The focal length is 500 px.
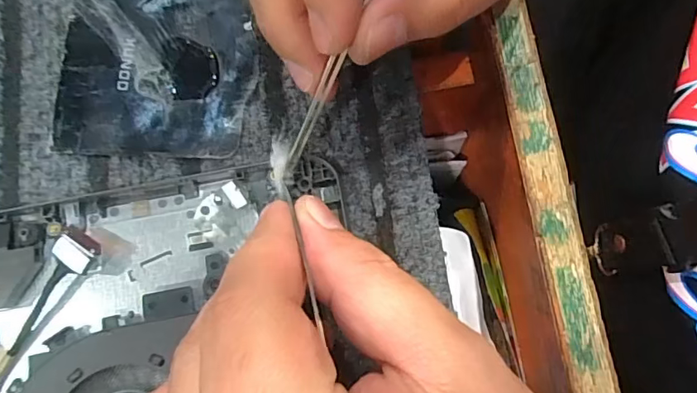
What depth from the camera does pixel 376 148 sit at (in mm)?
196

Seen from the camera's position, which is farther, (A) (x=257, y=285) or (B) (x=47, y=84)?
(B) (x=47, y=84)

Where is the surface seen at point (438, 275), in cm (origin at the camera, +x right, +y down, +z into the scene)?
(3.3, 2.9, 18.4)

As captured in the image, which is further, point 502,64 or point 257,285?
point 502,64

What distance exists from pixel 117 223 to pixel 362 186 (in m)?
0.092

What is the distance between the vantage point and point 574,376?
17.6 centimetres

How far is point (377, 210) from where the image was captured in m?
0.191

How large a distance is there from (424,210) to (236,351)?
10.8cm

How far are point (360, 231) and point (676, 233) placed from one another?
14.9cm

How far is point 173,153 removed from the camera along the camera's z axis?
199 millimetres

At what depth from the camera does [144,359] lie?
173mm

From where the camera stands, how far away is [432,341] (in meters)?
0.117

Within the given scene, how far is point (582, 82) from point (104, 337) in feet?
1.139

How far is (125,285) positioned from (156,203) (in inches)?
1.21

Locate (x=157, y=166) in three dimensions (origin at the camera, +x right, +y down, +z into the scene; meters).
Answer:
(-0.074, -0.012, 0.199)

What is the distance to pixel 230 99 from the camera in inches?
7.92

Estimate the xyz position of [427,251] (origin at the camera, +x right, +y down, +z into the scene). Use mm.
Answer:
(30, 20, 186)

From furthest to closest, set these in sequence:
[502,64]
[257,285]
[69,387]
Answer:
[502,64] > [69,387] > [257,285]

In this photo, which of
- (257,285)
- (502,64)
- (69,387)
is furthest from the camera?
(502,64)

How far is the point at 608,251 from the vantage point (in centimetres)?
27.5

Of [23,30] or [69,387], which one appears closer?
[69,387]

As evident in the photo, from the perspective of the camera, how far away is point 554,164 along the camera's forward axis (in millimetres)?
192
